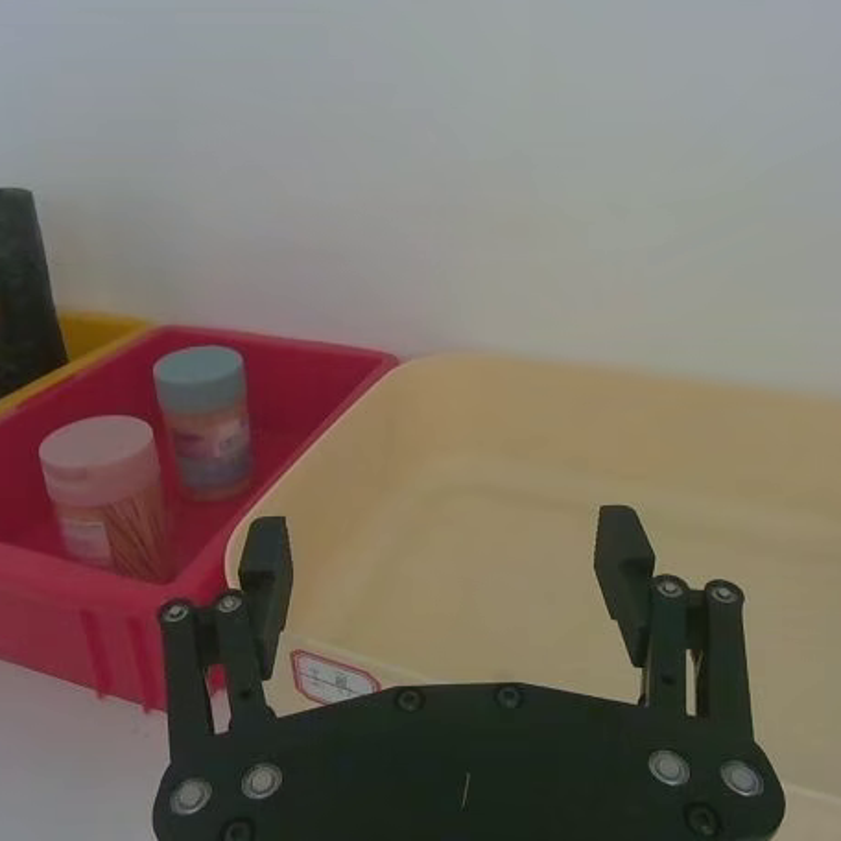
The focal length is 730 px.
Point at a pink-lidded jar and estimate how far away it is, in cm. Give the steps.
Location: (102, 471)
Endpoints: (56, 508), (163, 494)
Apparent size = √((163 − 56)² + (508 − 494)²) = 108 px
True size ≈ 4.6 cm
Distance from the camera = focal length × true size ÷ apparent size = 730 × 4.6 ÷ 108 = 31.1 cm
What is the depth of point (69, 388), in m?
0.419
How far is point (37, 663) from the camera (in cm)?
31.5
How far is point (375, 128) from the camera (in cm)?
39.3
